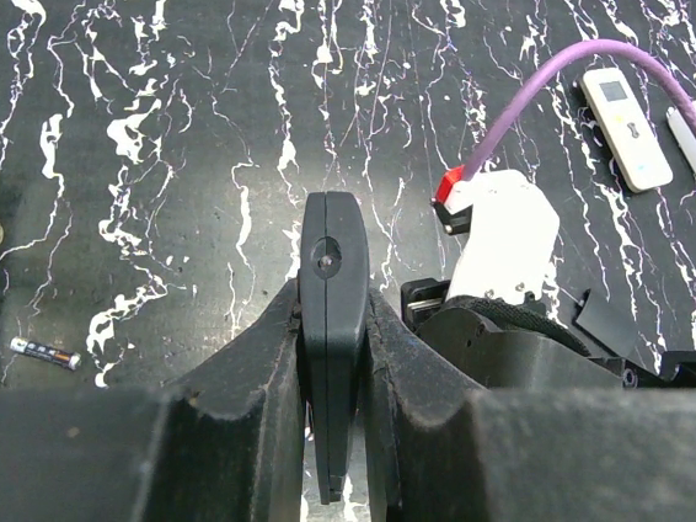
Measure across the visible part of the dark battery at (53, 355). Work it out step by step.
Physical size ≈ 4.6 cm
Edges: (10, 342), (78, 363)
Apparent size = sqrt((78 - 10)^2 + (363 - 342)^2) = 71 px
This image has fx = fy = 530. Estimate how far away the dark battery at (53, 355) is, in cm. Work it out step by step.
Depth = focal length * physical size / apparent size = 530 * 4.6 / 71 = 34.3 cm
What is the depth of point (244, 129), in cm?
43.6
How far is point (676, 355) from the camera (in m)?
0.205
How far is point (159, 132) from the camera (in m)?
0.416
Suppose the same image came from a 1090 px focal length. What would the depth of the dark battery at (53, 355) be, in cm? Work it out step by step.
Depth = focal length * physical size / apparent size = 1090 * 4.6 / 71 = 70.6 cm
